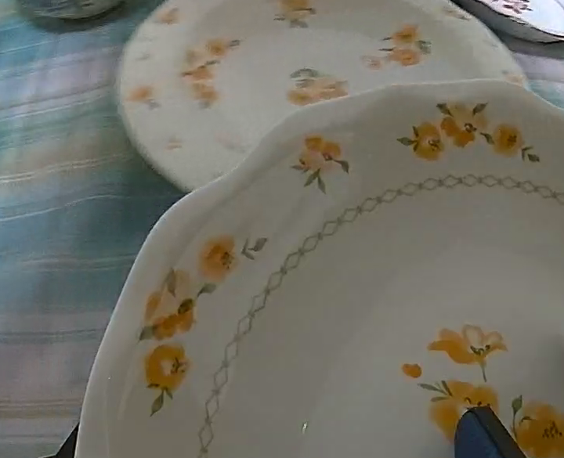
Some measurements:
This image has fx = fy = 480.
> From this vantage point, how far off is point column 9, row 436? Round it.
The depth is 15 centimetres.
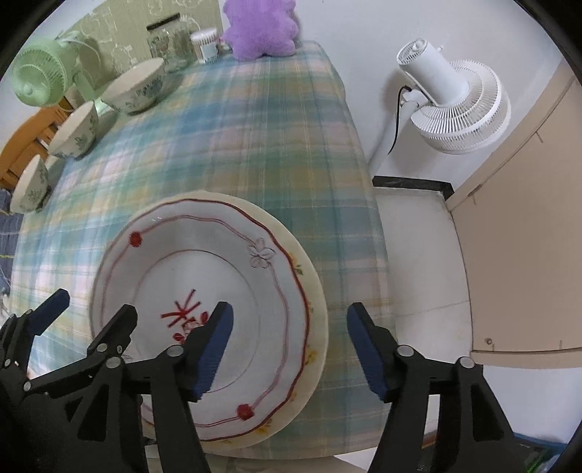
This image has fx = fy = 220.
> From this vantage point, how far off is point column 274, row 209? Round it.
The depth is 21 centimetres.
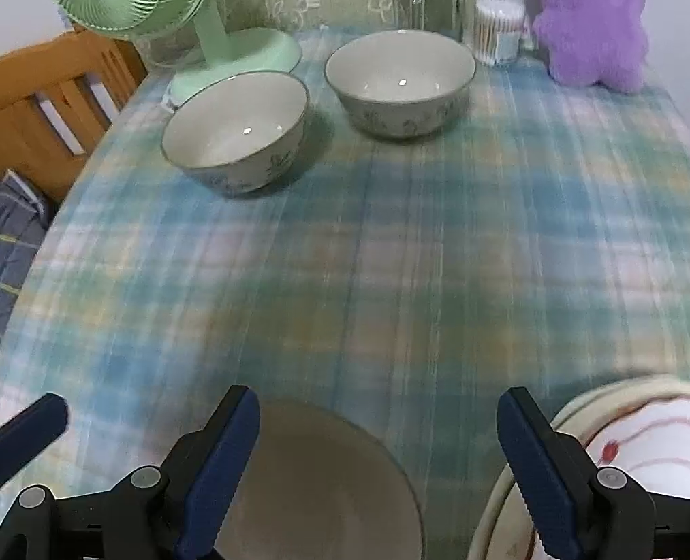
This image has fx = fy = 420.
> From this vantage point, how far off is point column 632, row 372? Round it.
The depth is 23 centimetres.
